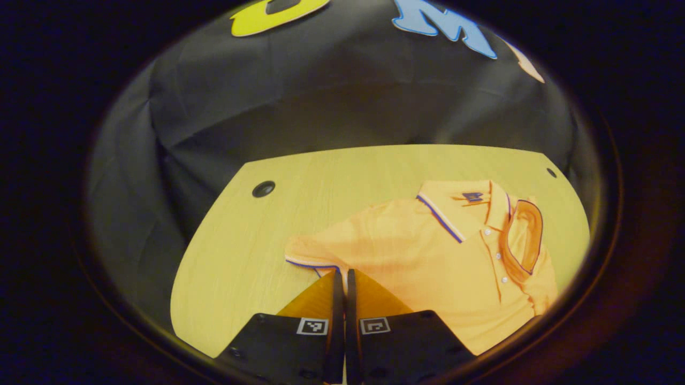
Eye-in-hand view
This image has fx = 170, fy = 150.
depth reading for the sleeve at [316, 255]: 0.184 m
depth reading for the light wood tabletop at [332, 182]: 0.336 m
the surface at [425, 249] depth (from camera): 0.185 m
the surface at [294, 75] range from camera: 0.290 m
greater camera distance (the surface at [291, 255], the surface at [362, 285]): the surface at [291, 255]
Distance (the light wood tabletop at [332, 182], the sleeve at [316, 255]): 0.187 m
farthest of the surface at [423, 232] and the surface at [441, 100]: the surface at [441, 100]
the surface at [464, 249] depth (from camera): 0.177 m
